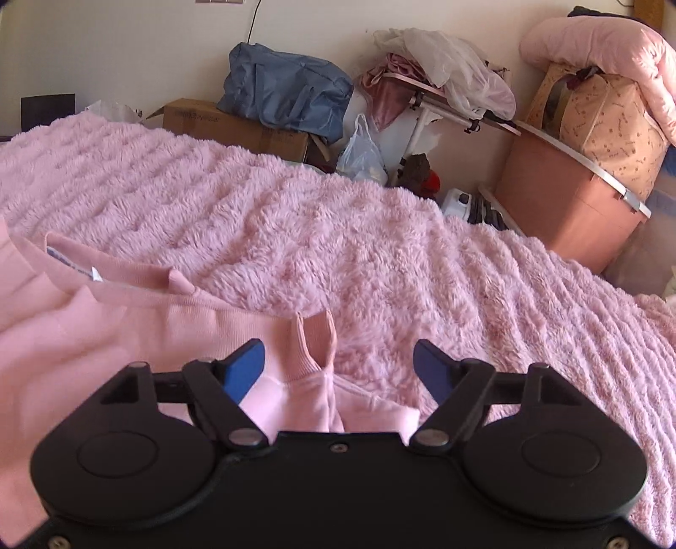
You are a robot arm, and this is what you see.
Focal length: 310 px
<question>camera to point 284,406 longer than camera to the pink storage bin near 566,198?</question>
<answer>no</answer>
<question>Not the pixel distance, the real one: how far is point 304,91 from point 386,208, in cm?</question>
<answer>74.9 cm</answer>
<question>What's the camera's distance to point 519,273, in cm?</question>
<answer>47.6 cm</answer>
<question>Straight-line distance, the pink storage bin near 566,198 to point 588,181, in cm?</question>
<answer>11.2 cm</answer>
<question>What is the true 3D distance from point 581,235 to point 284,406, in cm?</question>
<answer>106.2 cm</answer>
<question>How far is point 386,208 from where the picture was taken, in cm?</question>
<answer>53.3 cm</answer>
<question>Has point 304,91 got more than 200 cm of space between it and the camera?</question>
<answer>no</answer>
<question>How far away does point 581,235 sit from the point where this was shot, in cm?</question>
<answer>81.3 cm</answer>
